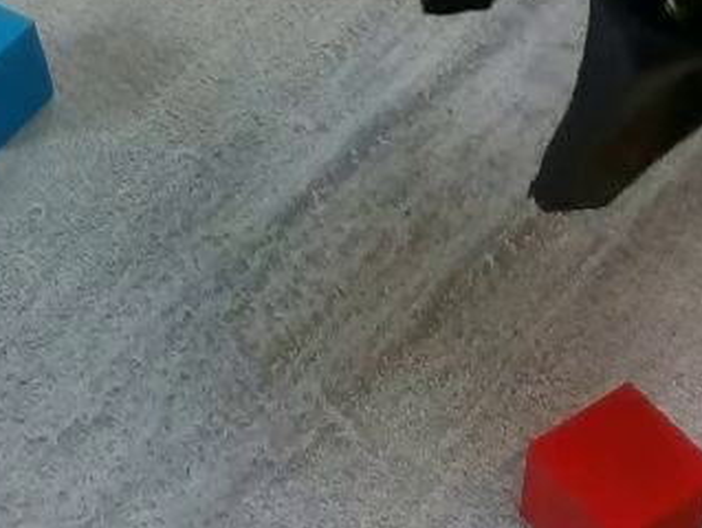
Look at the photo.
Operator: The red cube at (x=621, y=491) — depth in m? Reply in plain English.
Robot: The camera depth at the red cube at (x=621, y=491) is 0.38 metres.
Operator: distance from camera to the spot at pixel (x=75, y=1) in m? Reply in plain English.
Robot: The image puts the spot at pixel (x=75, y=1) at a depth of 0.59 metres.
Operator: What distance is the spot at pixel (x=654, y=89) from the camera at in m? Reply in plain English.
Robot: The spot at pixel (x=654, y=89) lies at roughly 0.29 metres from the camera.
